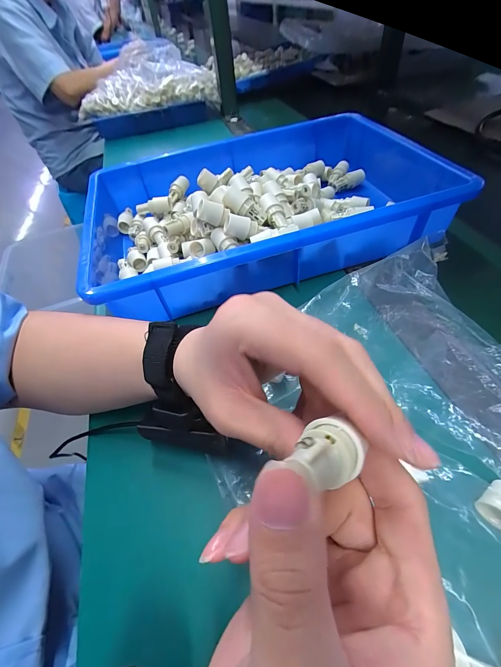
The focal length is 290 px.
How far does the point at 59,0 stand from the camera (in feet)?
3.82

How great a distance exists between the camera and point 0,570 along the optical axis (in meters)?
0.18

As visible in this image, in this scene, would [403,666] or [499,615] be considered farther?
[499,615]

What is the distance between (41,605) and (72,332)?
0.19 meters

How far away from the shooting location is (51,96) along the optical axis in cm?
97.9

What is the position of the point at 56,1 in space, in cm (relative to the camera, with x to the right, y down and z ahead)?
(-76.7, -131.8, 116.4)

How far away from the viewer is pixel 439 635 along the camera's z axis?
3.68 inches

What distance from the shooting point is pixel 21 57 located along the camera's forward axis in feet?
2.96

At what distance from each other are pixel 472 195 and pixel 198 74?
2.633 ft

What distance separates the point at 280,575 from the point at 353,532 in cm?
6.3

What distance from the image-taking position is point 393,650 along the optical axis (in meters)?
0.09

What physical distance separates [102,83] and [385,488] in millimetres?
1095

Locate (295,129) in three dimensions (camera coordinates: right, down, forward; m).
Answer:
(0.074, -0.332, 0.478)

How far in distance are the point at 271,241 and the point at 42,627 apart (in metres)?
0.33

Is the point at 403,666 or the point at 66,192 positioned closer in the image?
the point at 403,666

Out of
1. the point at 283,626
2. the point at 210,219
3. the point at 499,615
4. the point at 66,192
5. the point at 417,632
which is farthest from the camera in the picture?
the point at 66,192

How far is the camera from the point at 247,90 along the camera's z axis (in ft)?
3.08

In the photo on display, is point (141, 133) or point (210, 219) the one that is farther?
point (141, 133)

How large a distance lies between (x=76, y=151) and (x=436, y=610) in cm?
143.2

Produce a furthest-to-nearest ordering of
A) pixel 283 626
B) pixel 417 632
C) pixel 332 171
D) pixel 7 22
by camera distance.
pixel 7 22
pixel 332 171
pixel 417 632
pixel 283 626

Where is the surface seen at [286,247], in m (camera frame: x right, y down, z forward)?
(0.035, -0.083, 0.284)

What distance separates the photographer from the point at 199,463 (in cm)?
23.6

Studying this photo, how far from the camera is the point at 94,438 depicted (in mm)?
262
